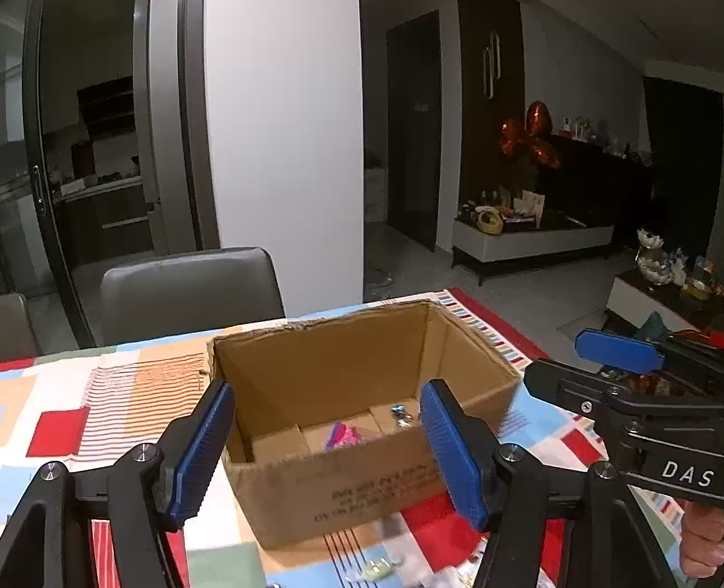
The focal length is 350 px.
Query: the depth at the spot at pixel x=262, y=498?
Result: It's 19.4cm away.
Query: How far does the camera sit from the spot at pixel x=369, y=139?
Result: 333.5cm, roughly.
Query: distance camera the spot at pixel x=577, y=450
Result: It's roughly 34.0cm from the lens.
Query: Quick one: depth of the spot at pixel x=610, y=221?
Result: The depth is 293.7cm.
Query: Which object, the spot at pixel x=139, y=346 or the spot at pixel x=579, y=328, has more distance to the camera?
Result: The spot at pixel x=579, y=328, by depth.
Query: camera to the spot at pixel x=465, y=378 distance pls
Result: 32.6cm or so.
